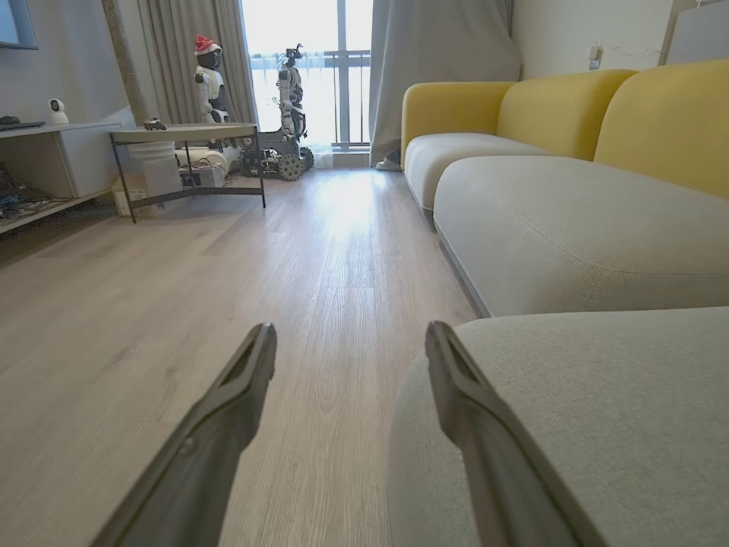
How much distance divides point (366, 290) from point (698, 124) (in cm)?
97.4

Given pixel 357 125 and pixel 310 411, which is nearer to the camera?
pixel 310 411

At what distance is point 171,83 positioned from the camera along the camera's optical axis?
285.2 centimetres

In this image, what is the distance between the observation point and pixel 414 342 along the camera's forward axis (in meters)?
0.945

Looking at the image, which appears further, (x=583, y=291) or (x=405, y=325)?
(x=405, y=325)

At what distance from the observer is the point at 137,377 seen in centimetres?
82.9

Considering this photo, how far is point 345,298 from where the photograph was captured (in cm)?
116.0

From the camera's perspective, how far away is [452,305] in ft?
3.619

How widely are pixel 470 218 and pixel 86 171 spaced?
181.6 cm

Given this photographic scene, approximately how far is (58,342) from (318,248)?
906 millimetres

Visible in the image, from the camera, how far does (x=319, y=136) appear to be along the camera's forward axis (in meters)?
3.369

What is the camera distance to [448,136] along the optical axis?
6.891 feet

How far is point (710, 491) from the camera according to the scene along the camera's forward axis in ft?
0.684

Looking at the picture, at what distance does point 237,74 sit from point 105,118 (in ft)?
3.767

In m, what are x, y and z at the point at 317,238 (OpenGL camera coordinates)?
(-0.206, 0.152, -1.651)

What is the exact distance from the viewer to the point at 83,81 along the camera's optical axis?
2.136 meters

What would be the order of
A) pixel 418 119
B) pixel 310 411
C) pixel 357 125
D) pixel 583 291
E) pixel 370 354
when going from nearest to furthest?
1. pixel 583 291
2. pixel 310 411
3. pixel 370 354
4. pixel 418 119
5. pixel 357 125

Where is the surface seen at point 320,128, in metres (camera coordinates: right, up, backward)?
(-0.398, 1.303, -3.347)

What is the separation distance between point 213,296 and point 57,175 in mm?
1187

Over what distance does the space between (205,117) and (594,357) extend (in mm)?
3135

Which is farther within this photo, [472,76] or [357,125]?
[357,125]

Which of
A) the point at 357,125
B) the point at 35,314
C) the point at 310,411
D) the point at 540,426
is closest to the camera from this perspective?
the point at 540,426

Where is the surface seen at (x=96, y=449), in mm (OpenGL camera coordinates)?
(-486, -319, -653)
